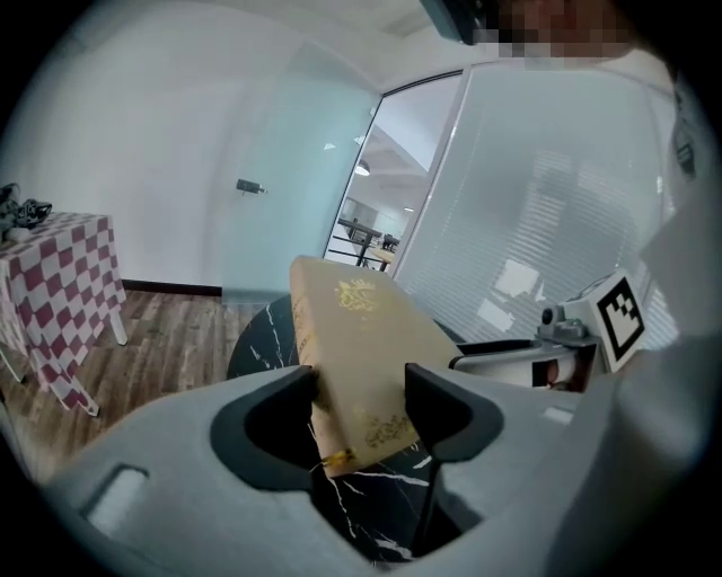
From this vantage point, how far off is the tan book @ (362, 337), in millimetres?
120 mm
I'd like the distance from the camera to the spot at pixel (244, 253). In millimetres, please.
1257 mm
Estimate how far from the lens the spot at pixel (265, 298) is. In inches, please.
61.5 in
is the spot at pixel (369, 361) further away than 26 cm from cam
no
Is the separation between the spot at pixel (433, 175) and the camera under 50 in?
yes
